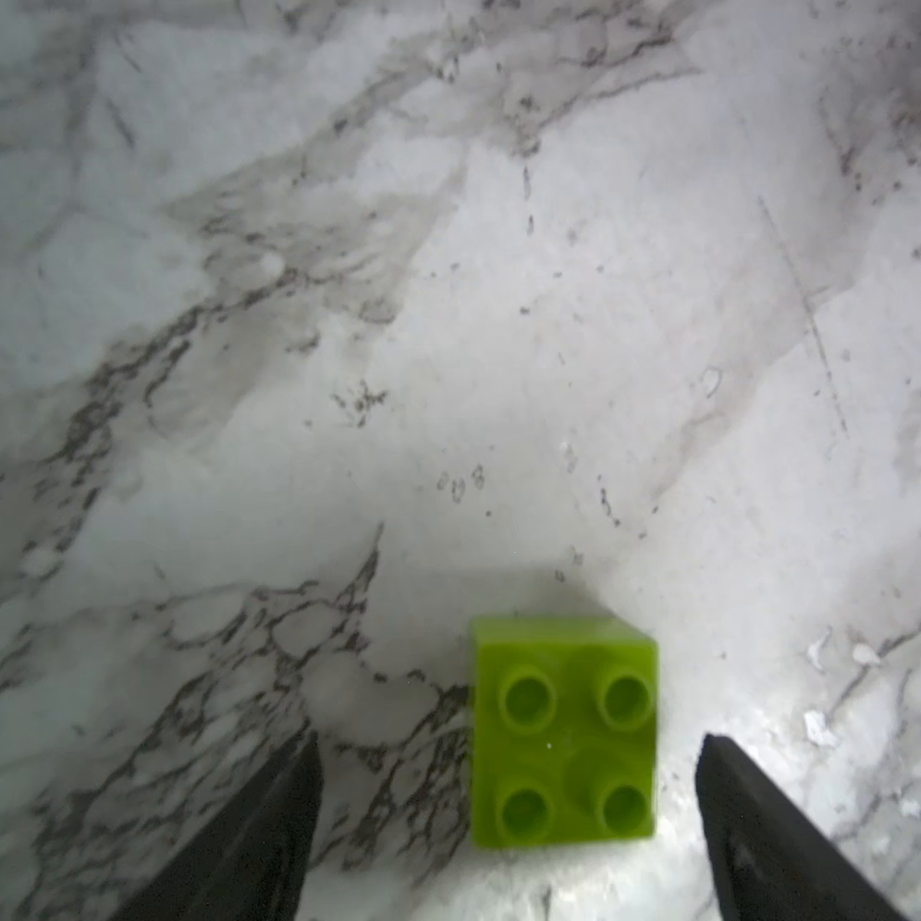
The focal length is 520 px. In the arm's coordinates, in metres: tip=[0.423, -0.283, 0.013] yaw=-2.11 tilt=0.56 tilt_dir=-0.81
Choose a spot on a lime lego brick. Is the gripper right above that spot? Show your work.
Lime lego brick: at (564, 673)
Going straight down, the gripper lands at: (502, 760)
Offset right in the image ≈ 0.009 m
Offset up in the image ≈ 0.017 m
Image right, in the arm's axes = (cos(yaw), sin(yaw)) = (cos(-2.11), sin(-2.11)) = (-0.513, -0.858)
Image up, in the arm's axes = (-sin(yaw), cos(yaw)) = (0.858, -0.513)
Move = offset right × image right + offset up × image up = 0.009 × (-0.513, -0.858) + 0.017 × (0.858, -0.513) = (0.010, -0.016) m
Goal = tip + move = (0.423, -0.283) + (0.010, -0.016) = (0.433, -0.299) m
Length of the move = √(0.010² + (-0.016)²) = 0.019 m
Lined up (within 0.02 m)? 0.019 < 0.02, so yes
